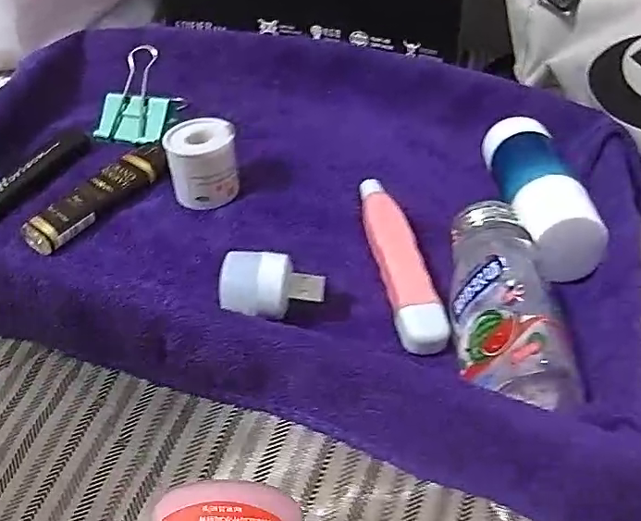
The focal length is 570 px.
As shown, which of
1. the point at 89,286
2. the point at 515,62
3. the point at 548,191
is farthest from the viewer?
the point at 515,62

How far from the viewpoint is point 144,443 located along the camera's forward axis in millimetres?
168

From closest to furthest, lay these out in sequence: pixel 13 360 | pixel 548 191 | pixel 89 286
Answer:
pixel 89 286 < pixel 13 360 < pixel 548 191

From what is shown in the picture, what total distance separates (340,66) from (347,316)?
0.541 ft

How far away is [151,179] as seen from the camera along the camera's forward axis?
10.11 inches

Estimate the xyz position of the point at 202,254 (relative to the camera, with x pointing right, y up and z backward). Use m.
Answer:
(-0.047, 0.003, -0.225)

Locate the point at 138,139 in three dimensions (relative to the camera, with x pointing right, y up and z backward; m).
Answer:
(-0.091, 0.066, -0.281)

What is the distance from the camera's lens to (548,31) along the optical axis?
0.293 m

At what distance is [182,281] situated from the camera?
213 mm

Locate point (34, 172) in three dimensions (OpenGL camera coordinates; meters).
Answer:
(-0.138, 0.050, -0.256)

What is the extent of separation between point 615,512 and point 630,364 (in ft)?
0.147

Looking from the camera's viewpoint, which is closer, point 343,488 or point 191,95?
point 343,488

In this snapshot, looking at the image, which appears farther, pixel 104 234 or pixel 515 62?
pixel 515 62

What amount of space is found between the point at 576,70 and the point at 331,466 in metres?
0.246

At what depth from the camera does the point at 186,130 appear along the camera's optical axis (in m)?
0.241

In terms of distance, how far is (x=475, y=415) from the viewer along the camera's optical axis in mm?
142

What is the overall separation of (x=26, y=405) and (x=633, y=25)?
32.1 cm

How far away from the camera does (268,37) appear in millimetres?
313

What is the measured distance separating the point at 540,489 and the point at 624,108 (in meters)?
0.202

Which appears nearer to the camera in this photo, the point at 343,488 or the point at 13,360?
the point at 343,488

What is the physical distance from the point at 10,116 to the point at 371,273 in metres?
0.218

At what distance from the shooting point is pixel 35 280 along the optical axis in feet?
0.568

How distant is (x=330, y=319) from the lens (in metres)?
0.202
